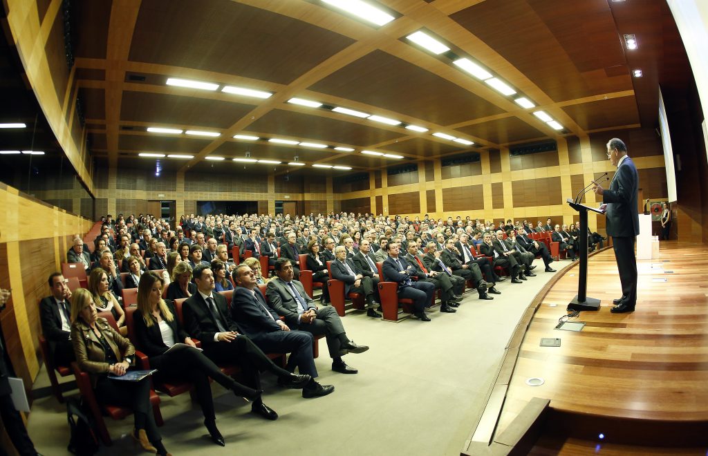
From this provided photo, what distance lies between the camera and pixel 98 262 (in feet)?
14.3

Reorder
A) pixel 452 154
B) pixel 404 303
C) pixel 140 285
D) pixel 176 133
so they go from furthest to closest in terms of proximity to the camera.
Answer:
pixel 452 154
pixel 176 133
pixel 404 303
pixel 140 285

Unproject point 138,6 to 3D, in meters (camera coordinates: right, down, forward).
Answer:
(-2.52, -2.59, 4.19)

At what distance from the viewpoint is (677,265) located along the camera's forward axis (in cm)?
501

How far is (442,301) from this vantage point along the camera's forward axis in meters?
4.86

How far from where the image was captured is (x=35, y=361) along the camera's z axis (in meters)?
2.79

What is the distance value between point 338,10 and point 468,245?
4688mm

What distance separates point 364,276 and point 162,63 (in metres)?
4.63

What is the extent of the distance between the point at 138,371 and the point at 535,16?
5.90 meters

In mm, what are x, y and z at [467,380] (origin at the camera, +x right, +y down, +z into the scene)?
(818, 1096, 2578)

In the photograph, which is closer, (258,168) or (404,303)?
(404,303)

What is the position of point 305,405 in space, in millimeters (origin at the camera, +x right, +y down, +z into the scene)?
(-318, 1159, 2342)

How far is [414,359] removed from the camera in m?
3.03

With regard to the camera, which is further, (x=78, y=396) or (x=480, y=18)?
(x=480, y=18)

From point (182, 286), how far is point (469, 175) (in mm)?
14060

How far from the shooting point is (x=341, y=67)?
6.24 metres

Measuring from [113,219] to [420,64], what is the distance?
1288 centimetres

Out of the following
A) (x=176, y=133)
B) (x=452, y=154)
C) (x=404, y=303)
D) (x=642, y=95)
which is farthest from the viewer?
(x=452, y=154)

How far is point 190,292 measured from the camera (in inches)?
124

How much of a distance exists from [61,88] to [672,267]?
29.0 feet

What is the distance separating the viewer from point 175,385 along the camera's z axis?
6.91ft

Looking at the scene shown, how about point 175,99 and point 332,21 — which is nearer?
point 332,21

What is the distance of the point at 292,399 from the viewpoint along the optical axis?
244 cm
